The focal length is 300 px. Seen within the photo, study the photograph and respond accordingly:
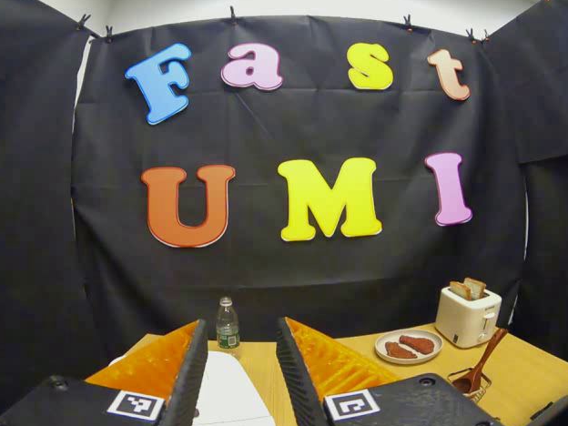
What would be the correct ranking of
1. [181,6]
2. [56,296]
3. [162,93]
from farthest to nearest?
[181,6] → [162,93] → [56,296]

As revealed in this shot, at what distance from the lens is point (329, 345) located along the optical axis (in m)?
0.113

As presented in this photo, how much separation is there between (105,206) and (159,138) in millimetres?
330

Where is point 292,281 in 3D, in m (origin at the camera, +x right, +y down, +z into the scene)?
(0.032, 0.256, 0.931)

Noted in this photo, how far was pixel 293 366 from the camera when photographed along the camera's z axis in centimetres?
10.0

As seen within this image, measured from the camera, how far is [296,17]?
0.939 metres

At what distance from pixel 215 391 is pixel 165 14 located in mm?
2008

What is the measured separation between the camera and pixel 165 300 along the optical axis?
34.78 inches

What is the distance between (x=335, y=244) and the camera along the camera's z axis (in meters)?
0.952

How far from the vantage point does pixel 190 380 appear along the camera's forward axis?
0.088 m

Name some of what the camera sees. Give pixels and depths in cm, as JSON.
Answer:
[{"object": "small bottle", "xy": [227, 326], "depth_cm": 69.7}]

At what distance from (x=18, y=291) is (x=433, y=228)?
54.39 inches

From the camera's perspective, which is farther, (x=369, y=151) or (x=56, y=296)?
(x=369, y=151)

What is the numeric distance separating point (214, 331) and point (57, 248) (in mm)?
617

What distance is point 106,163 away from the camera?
0.858 metres

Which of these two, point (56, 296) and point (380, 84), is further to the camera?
point (380, 84)

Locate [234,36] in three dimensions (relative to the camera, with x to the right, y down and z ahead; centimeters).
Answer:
(-17.6, -78.1, 93.0)

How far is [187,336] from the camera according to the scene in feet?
0.400
